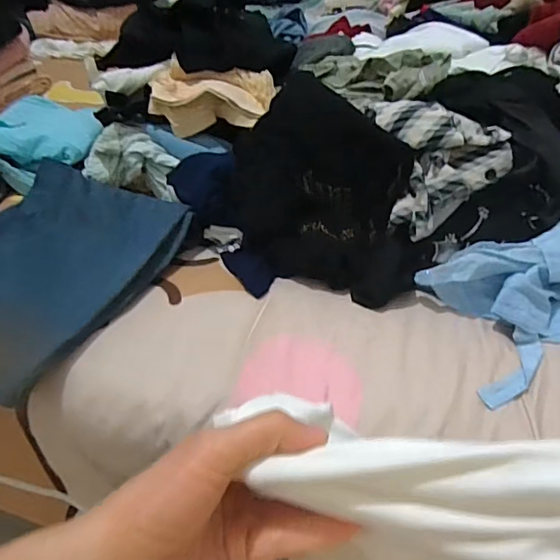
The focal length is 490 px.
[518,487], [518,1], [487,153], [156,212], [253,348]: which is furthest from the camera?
[518,1]

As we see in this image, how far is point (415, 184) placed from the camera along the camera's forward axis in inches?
21.38

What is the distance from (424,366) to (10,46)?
3.534ft

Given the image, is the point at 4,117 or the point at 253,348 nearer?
the point at 253,348

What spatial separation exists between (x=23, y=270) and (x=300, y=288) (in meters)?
0.31

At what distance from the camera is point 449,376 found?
1.477ft

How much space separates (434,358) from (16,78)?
1.03 meters

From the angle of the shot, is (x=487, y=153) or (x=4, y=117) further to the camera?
(x=4, y=117)

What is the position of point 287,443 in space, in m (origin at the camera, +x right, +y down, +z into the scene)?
(0.004, 0.078, 0.233)

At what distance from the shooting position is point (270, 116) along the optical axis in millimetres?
634

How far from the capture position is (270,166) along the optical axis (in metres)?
0.60

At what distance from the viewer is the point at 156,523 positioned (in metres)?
0.20

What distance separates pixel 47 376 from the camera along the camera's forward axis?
490 mm

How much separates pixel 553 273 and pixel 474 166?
0.473ft

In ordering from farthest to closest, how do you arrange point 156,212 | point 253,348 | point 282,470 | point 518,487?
point 156,212, point 253,348, point 282,470, point 518,487

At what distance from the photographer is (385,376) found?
0.46m

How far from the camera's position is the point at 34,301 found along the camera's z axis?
514 mm

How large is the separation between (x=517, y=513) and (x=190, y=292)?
1.363ft

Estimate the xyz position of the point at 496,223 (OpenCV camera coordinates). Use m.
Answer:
(0.247, -0.065, 0.563)

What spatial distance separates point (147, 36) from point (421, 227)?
52.1cm

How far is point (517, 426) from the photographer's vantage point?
40.9 centimetres

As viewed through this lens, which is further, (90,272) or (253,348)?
(90,272)

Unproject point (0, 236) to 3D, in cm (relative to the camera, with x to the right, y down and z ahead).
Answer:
(-34.2, -5.3, 60.1)
